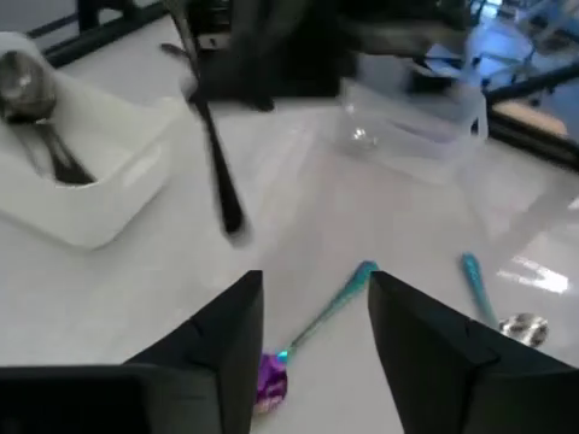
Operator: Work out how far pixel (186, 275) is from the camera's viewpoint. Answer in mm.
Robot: around 343 millimeters
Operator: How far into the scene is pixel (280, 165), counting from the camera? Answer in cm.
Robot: around 47.6 centimeters
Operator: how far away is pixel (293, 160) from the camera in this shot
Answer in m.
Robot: around 0.491 meters
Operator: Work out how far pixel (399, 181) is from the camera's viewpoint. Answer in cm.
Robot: around 51.6 centimeters
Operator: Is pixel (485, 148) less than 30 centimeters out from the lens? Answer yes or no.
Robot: no
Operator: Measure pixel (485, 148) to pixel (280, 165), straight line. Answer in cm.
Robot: around 38.9 centimeters
